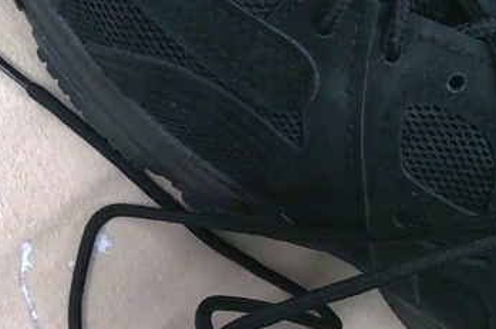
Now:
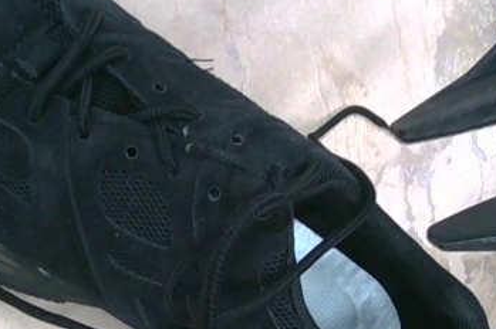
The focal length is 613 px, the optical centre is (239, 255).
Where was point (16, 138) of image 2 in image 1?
[296, 57]
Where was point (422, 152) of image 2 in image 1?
out of view
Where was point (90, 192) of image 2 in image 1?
[387, 135]
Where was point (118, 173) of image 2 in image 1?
[431, 111]
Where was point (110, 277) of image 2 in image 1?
[389, 242]
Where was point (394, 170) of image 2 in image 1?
out of view
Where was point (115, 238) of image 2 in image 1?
[410, 198]
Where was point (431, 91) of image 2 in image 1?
out of view
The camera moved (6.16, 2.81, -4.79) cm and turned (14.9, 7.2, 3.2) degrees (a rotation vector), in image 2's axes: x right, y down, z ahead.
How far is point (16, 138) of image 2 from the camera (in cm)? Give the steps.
Same point in image 1: (296, 57)
Lens distortion: small
With the camera's turn undone = (296, 57) rotated by (-14.9, -7.2, -3.2) degrees = (211, 223)
Shift in x = 211 − 16 = 195 px
Pixels from centre = 211 − 239 = -28 px
Depth = (focal length × move right − pixels from centre × move ahead) / shift = (613 × 6.16 − (-28) × (-4.79)) / 195 = (3776.08 − 134.12) / 195 = 3641.96 / 195 = 18.7 cm
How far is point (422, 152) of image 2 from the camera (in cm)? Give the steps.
Same point in image 1: out of view, so can't triangulate
Depth ≈ 36.5 cm
